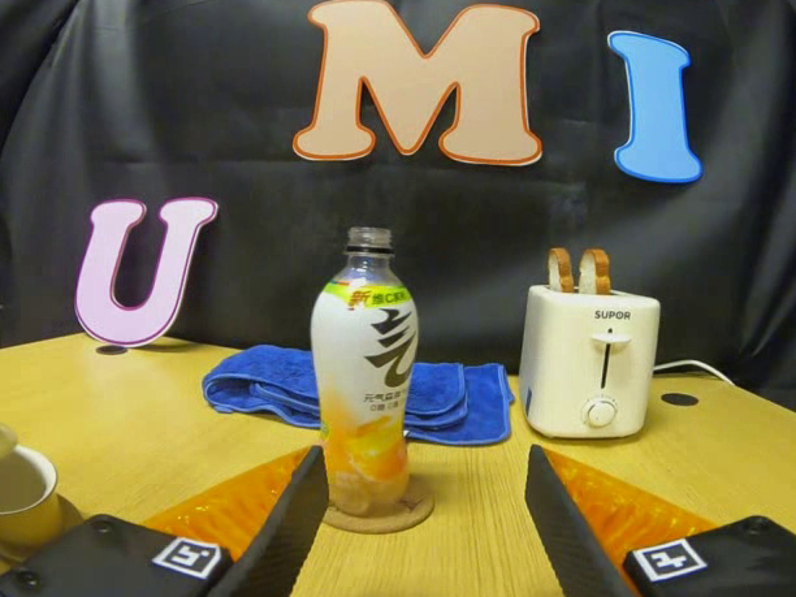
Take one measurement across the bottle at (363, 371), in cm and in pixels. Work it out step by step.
Real span ≈ 5.3 cm
Edges: (316, 371), (410, 371)
Span in the image = 410 - 316 = 94 px
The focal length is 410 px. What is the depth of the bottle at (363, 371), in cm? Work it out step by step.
Distance from the camera = focal length × real span / span in the image = 410 × 5.3 / 94 = 23.1 cm
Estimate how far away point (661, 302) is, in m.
0.608
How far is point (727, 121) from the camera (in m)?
0.568
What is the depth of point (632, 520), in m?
0.086
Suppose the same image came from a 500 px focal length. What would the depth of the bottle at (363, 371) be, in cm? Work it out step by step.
Distance from the camera = focal length × real span / span in the image = 500 × 5.3 / 94 = 28.2 cm
